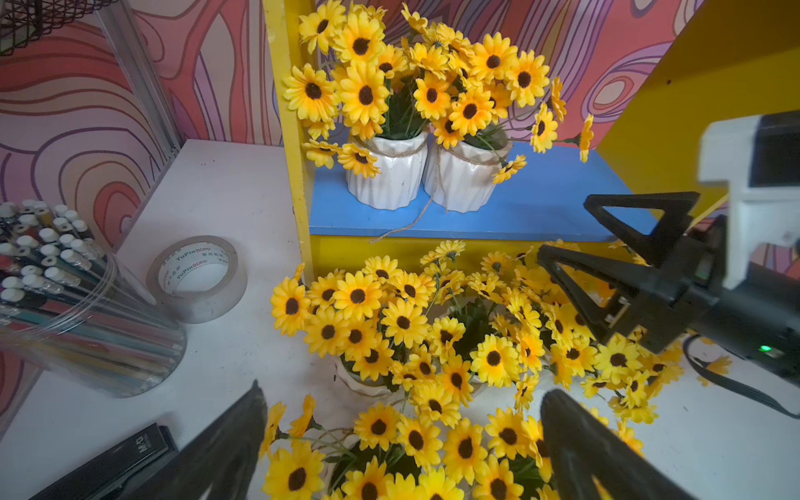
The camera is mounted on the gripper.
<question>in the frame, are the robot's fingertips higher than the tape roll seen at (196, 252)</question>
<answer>No.</answer>
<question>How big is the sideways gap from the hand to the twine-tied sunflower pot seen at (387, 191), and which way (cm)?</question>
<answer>About 1.5 cm left.</answer>
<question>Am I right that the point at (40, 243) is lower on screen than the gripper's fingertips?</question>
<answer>No.</answer>
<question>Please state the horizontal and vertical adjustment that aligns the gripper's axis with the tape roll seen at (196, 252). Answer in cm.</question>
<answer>Move 27.9 cm left and 9.1 cm down.</answer>
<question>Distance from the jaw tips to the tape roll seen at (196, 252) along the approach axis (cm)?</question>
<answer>Roughly 27.2 cm.</answer>
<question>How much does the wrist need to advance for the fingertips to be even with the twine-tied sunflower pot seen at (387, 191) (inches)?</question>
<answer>9.1 in ahead.</answer>
